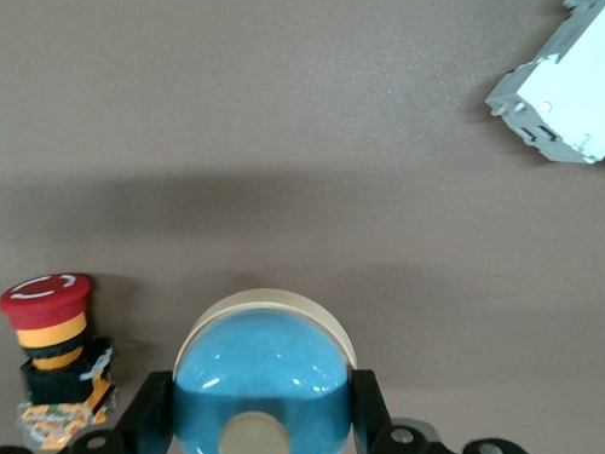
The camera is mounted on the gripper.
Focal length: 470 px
Prompt: Please report the distance between the lens and the blue bell seen at (263, 407). I need it in cm. Tell me briefly.
Response: The depth is 13.3 cm.

Prompt: From the camera, how far is the red-capped push button seen at (55, 346)? I need it in cm. Tell me briefly.
Response: The red-capped push button seen at (55, 346) sits about 20.4 cm away.

Prompt: Could you work out the distance between the red-capped push button seen at (55, 346) and the blue bell seen at (263, 407)? I need it in cm. Tell me briefly.
Response: 12.1 cm

